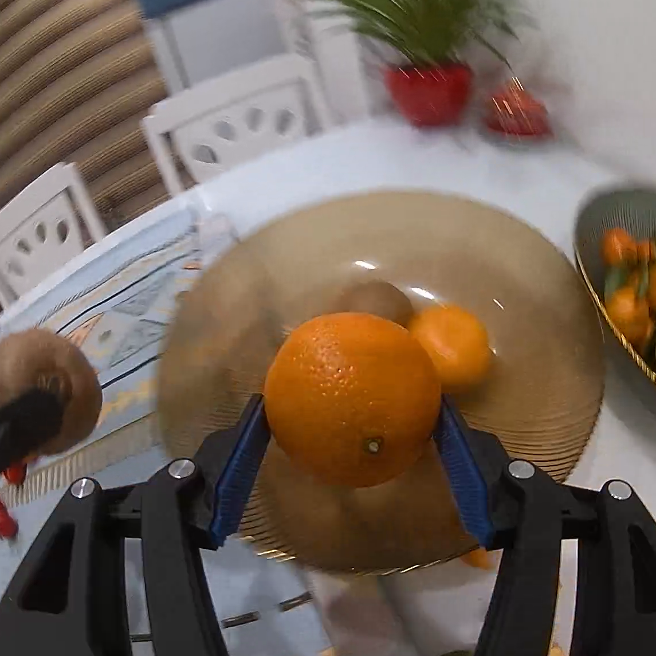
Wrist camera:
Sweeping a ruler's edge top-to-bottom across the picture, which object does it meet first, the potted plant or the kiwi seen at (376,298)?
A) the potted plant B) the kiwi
A) the potted plant

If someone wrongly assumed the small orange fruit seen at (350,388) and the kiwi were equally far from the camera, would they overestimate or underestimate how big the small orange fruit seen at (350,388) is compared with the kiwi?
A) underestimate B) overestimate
B) overestimate

